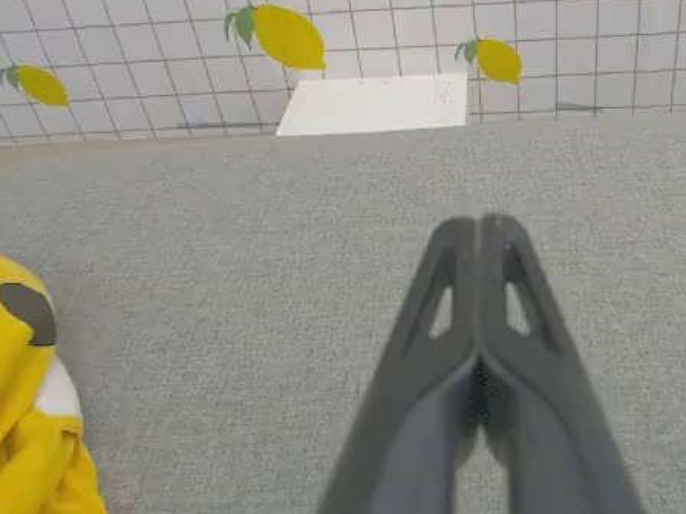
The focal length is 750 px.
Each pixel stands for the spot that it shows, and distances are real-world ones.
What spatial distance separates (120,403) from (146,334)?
0.116 feet

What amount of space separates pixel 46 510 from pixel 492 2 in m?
0.765

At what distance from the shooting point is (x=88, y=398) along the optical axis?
0.309 m

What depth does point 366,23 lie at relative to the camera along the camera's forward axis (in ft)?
2.957

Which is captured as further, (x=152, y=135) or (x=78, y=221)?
(x=152, y=135)

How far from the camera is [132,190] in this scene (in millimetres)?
432

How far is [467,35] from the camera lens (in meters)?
0.892

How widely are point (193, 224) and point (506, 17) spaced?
61.3 cm

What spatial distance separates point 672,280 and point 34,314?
0.246 m

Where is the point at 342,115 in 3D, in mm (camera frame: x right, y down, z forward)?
(-1, -172, 895)

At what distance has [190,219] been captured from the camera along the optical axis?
0.395 meters

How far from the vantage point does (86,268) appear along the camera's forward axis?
0.375m

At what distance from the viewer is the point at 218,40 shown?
0.947m

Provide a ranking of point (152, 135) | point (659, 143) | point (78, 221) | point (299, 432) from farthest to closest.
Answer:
point (152, 135)
point (78, 221)
point (659, 143)
point (299, 432)

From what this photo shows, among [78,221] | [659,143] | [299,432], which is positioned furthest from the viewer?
[78,221]

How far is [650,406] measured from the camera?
9.89 inches

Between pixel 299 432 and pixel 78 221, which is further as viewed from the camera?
pixel 78 221

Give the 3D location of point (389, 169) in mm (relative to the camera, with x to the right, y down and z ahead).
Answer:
(25, -48, 402)

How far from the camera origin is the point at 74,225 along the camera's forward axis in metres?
0.411

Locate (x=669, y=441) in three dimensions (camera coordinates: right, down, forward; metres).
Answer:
(0.107, 0.061, 0.239)

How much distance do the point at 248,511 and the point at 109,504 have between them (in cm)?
4.9

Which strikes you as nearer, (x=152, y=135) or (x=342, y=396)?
(x=342, y=396)

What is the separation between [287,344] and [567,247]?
0.126 metres
